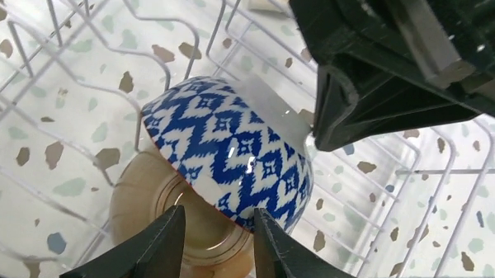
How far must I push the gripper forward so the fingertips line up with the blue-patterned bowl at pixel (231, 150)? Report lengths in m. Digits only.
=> 0.022
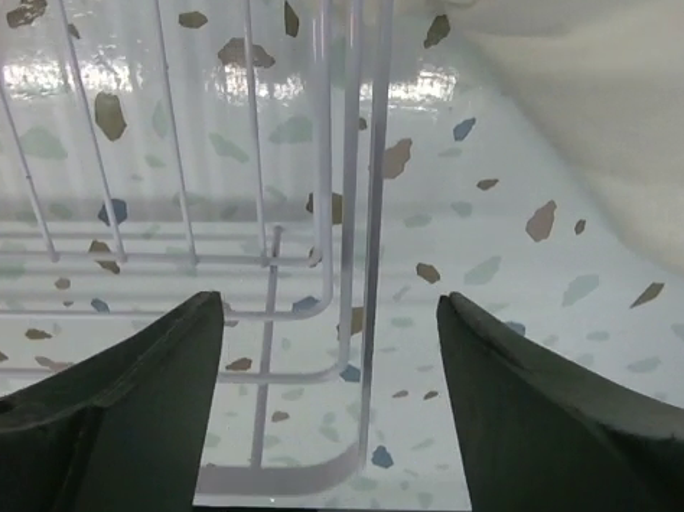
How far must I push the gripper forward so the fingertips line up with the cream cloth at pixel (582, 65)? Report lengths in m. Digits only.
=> 0.062
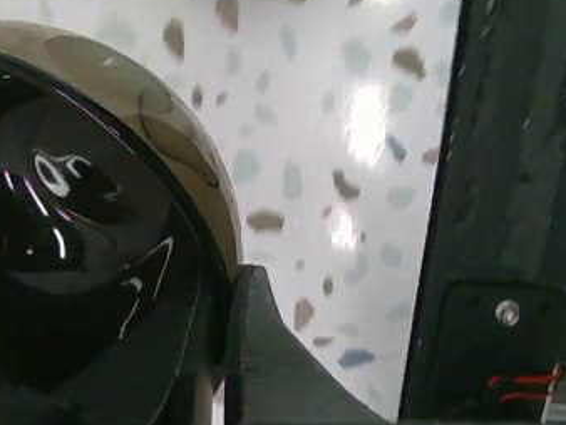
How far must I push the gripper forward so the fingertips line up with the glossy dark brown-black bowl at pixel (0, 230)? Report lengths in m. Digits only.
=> 0.025
